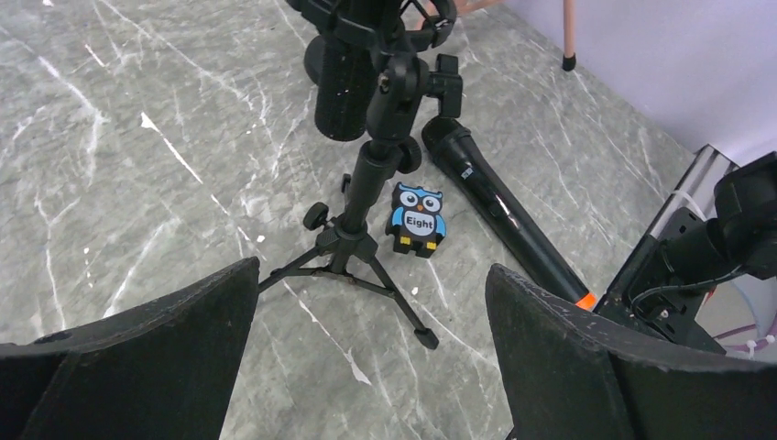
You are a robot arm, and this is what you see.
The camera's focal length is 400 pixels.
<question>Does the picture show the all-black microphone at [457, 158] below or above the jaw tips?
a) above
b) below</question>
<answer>a) above</answer>
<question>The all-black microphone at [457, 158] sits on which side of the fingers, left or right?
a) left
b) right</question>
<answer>b) right</answer>
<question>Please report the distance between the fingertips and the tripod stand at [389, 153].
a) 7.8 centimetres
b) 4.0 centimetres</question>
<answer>a) 7.8 centimetres</answer>
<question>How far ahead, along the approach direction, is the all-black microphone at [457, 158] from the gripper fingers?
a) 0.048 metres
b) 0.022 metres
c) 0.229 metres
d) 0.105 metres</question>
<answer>c) 0.229 metres</answer>
